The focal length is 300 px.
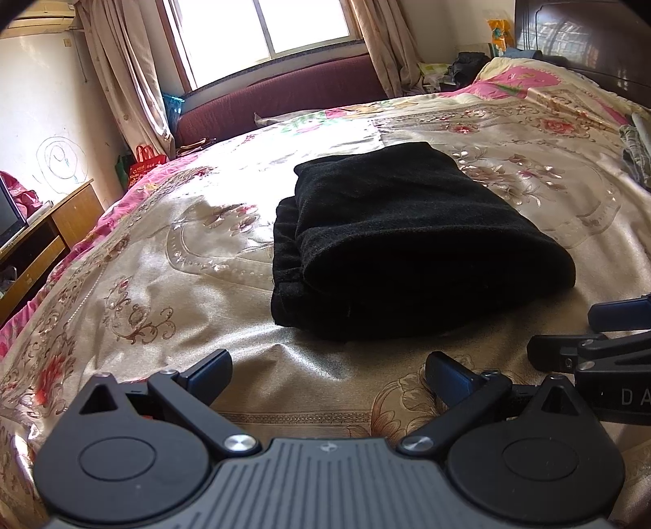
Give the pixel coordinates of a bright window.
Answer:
(260, 37)

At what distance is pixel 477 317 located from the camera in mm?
181

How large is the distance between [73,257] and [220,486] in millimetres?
876

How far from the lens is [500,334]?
6.62 inches

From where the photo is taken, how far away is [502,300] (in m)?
0.176

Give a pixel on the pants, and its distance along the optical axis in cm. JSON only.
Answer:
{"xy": [406, 244], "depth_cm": 16.0}

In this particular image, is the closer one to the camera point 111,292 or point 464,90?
point 111,292

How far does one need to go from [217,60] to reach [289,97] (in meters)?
0.764

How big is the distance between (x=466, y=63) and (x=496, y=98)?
32.19 inches

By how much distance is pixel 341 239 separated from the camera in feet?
0.528

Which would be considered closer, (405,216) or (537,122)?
(405,216)

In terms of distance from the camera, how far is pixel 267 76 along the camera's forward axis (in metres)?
1.881

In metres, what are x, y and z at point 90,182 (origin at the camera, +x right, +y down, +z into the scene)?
(-1.194, -0.507, 1.112)

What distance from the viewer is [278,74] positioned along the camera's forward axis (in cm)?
187.9

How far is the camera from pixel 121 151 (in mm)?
1960

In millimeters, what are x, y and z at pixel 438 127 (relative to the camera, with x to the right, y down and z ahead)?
(258, -364, 613)

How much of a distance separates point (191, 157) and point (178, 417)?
1337 mm

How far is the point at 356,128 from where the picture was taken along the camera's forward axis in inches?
28.58

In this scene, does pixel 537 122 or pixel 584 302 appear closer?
pixel 584 302
